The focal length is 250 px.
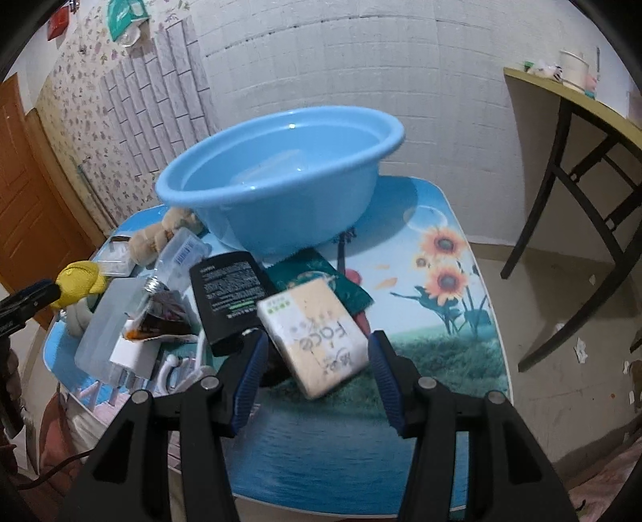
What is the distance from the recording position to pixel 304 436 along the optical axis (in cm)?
12.1

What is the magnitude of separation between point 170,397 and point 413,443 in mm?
126

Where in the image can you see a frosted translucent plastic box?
(104, 321)

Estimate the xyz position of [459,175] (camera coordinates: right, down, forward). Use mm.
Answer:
(439, -294, 636)

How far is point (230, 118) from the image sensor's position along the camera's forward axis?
2.177 ft

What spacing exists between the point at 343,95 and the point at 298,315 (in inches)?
25.89

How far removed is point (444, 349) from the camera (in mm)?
144

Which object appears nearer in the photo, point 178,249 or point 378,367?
point 378,367

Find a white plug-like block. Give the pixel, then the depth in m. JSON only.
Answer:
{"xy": [133, 353], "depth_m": 0.144}

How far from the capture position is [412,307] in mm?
172

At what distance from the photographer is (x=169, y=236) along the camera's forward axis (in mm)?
244

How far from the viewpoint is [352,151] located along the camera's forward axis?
27.5 cm

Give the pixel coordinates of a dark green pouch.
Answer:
[321, 273]

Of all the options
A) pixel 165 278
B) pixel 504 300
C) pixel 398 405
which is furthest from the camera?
pixel 504 300

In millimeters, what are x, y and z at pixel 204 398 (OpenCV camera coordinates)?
(-36, 41, 65)

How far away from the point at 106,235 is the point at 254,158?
6.299 feet

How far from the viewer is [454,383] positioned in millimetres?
126

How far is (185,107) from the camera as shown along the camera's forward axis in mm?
638

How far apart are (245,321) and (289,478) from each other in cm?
10.3

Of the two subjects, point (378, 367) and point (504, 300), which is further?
point (504, 300)
